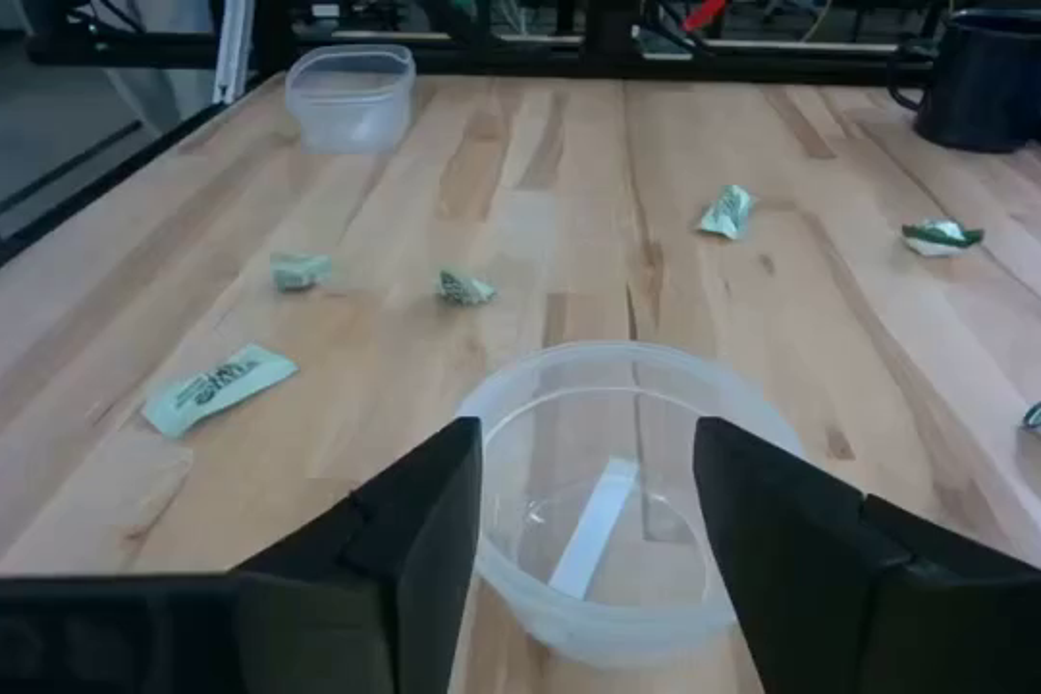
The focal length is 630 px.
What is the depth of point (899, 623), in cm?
5.9
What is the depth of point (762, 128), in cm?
54.9
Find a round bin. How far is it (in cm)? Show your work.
Position in the image: (330, 103)
Endpoints: (286, 98), (409, 98)
Span in pixels = 409 - 286 = 123 px
True span: about 9.4 cm
Distance from the camera = focal length * true span / span in pixels = 630 * 9.4 / 123 = 48.1 cm
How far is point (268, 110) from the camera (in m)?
0.577
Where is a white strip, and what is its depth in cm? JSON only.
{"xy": [588, 542], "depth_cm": 22.3}
